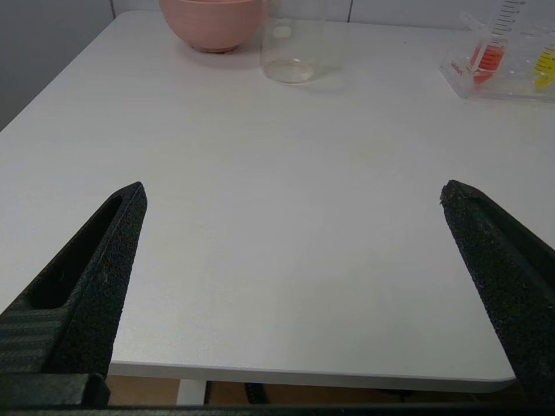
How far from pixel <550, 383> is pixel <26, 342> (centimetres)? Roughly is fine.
roughly 10 cm
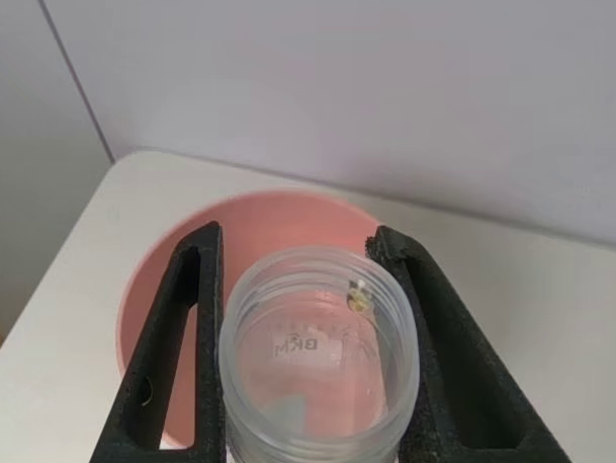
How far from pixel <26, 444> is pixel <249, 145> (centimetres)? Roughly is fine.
roughly 23 cm
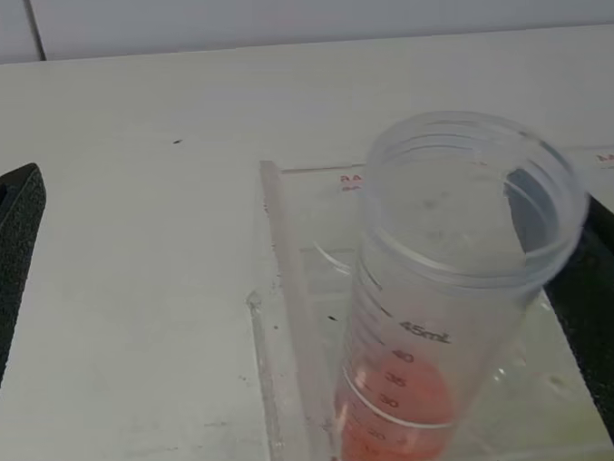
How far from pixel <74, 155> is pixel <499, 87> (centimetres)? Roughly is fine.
roughly 23 cm
